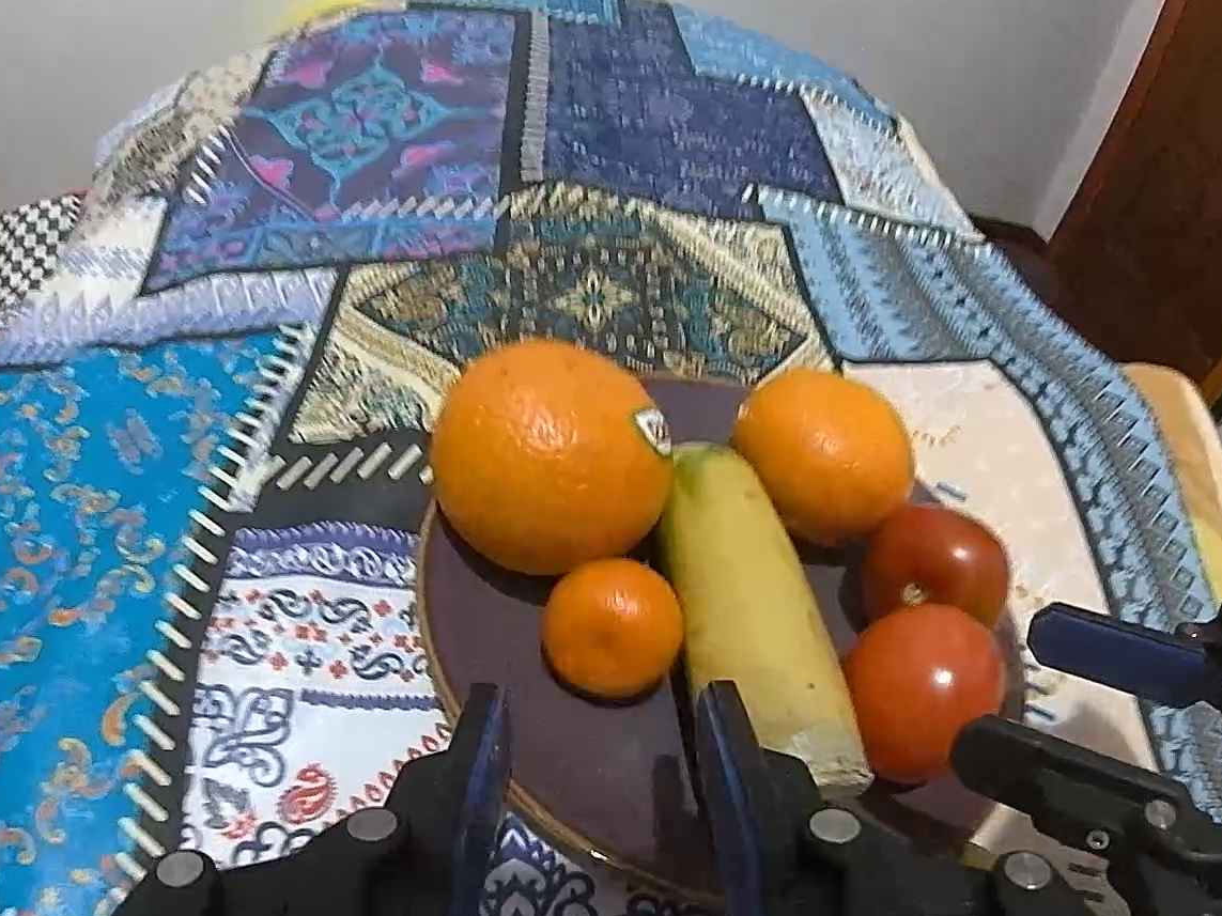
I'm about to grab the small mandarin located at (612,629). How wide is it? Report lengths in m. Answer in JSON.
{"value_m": 0.035}
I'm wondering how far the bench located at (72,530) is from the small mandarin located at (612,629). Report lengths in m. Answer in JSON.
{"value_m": 0.194}
